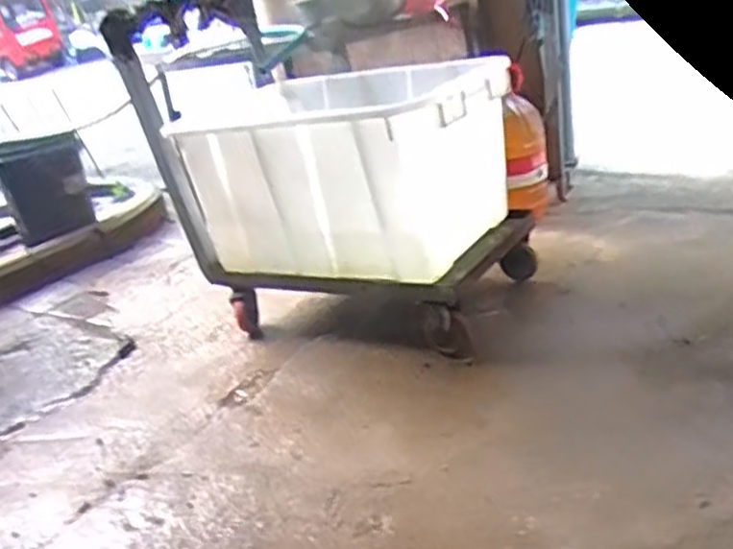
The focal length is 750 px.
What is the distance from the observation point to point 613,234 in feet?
6.803

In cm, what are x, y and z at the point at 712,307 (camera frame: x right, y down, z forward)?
(72.7, 7.0, 158.3)

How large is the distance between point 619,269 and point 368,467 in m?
0.990

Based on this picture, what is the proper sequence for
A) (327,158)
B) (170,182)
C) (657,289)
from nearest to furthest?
1. (327,158)
2. (657,289)
3. (170,182)

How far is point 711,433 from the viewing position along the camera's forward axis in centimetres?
119.7

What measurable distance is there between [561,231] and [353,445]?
109.5cm

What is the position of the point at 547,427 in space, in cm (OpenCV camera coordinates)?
(30.5, 25.9, 127.4)

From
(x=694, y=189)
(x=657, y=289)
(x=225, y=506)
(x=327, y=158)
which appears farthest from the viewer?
(x=694, y=189)

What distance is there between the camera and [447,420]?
1.336m

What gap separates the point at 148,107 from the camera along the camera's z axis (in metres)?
1.938

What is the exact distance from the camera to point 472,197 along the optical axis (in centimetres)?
165.3

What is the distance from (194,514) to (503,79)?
3.486 ft

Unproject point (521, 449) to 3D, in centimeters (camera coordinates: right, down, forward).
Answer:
(25.1, 28.4, 122.1)

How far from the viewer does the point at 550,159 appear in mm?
2382

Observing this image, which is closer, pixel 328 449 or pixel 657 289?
pixel 328 449

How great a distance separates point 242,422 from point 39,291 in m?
1.360

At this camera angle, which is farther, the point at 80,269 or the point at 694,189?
the point at 80,269

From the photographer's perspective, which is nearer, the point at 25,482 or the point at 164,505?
the point at 164,505

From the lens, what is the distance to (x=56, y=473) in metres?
1.350

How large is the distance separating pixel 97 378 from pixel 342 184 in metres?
0.735

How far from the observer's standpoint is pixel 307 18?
2245mm

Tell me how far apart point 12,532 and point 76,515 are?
0.317ft

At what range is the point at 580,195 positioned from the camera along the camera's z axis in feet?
7.928
